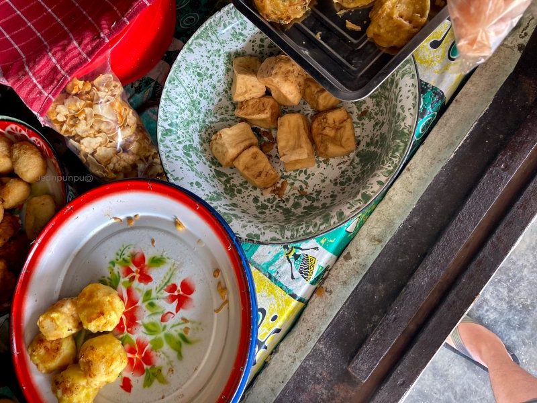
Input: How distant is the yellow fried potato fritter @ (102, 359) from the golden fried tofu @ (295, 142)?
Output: About 32.7 centimeters apart.
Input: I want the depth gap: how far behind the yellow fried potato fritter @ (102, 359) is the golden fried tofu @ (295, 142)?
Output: The golden fried tofu @ (295, 142) is farther by 10.1 centimeters.
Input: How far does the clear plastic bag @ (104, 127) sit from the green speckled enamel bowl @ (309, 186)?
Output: Around 25.2 centimeters, point to point.
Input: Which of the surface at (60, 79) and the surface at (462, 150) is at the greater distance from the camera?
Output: The surface at (462, 150) is further away.
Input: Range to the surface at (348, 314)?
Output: The camera is 73.0 centimeters from the surface at (348, 314).
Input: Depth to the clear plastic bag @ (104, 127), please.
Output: 66.8 centimeters or so.
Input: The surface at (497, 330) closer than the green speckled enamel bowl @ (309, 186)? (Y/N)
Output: N.
